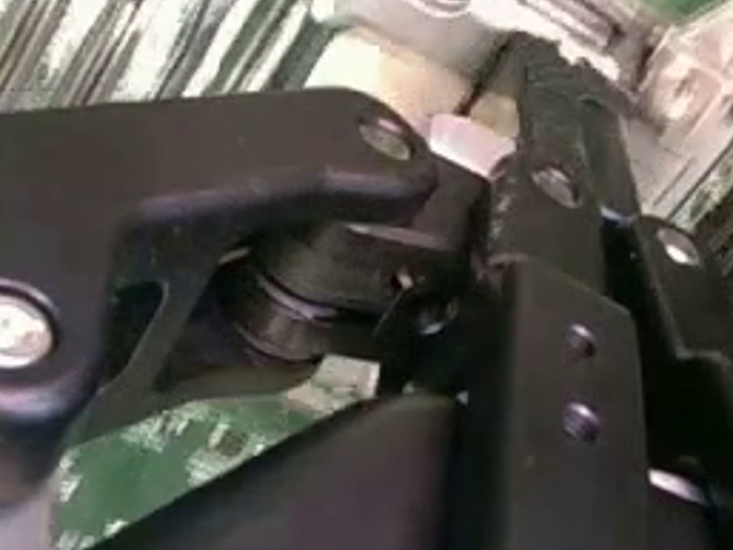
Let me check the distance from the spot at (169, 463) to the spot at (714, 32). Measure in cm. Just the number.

11.4

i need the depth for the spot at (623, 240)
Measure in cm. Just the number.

12.6

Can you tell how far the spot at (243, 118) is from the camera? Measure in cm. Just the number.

10.4

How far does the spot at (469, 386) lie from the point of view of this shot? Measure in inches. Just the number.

3.5

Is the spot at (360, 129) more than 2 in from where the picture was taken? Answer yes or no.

yes

